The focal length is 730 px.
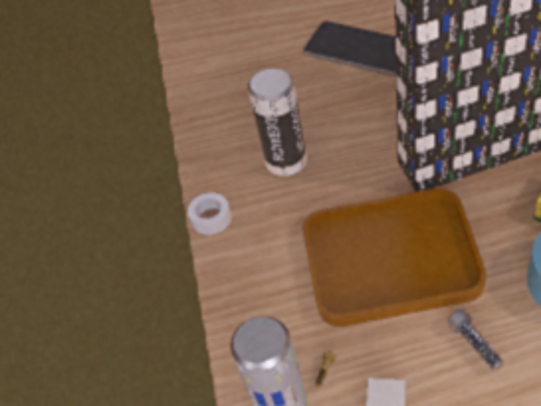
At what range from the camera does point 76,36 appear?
109.17 inches

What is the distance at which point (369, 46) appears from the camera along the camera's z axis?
1.056 m

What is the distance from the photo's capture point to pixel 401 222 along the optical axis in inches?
33.58

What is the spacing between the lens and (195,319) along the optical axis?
75.66 inches

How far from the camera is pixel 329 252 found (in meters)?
0.842

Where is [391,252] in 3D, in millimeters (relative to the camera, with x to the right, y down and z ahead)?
(139, 57, 828)

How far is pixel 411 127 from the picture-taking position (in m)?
0.816

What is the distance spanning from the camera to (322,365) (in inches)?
29.35

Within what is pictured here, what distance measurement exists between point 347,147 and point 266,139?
12.2cm

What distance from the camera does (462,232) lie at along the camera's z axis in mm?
830

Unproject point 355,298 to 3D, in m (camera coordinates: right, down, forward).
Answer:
(0.095, 0.105, 0.797)

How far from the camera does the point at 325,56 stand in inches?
41.55

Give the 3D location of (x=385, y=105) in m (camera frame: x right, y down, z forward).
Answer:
(0.157, -0.131, 0.986)
